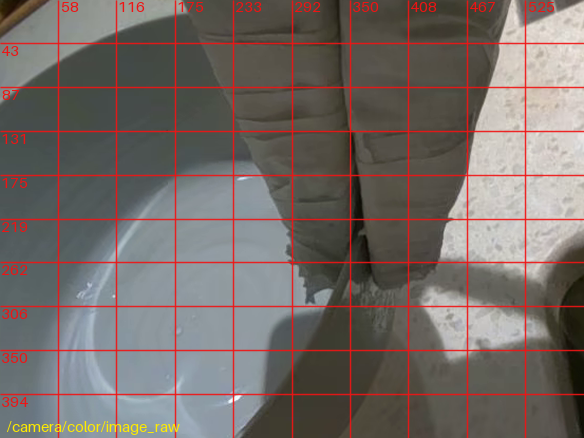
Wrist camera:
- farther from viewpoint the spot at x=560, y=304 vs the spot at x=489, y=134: spot at x=489, y=134
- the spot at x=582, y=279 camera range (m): 0.170
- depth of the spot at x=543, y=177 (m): 0.194
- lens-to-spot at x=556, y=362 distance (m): 0.167
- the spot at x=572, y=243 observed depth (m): 0.176
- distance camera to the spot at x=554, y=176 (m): 0.191
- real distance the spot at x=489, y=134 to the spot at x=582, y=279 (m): 0.066
